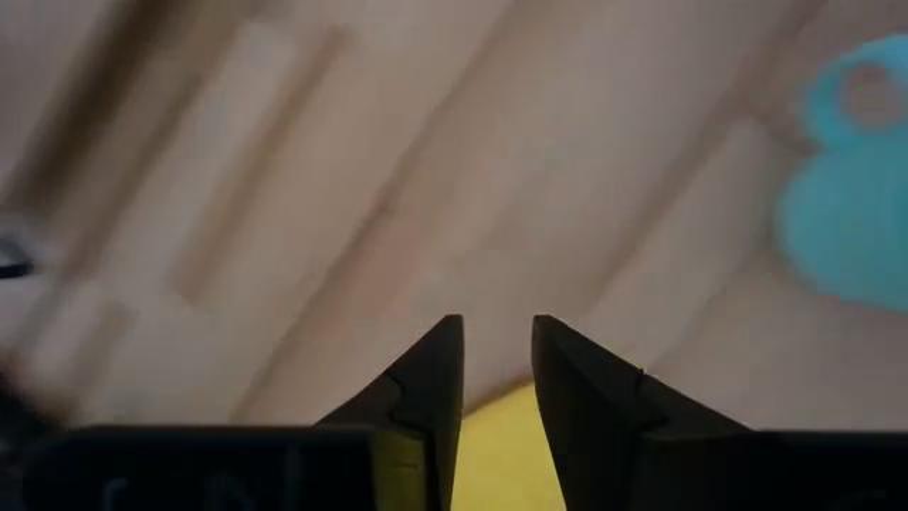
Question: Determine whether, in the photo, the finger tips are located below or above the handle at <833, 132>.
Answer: below

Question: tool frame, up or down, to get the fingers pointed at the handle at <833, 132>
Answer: up

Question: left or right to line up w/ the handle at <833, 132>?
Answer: right

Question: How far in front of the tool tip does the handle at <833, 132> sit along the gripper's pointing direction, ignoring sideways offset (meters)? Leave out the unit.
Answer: 0.158

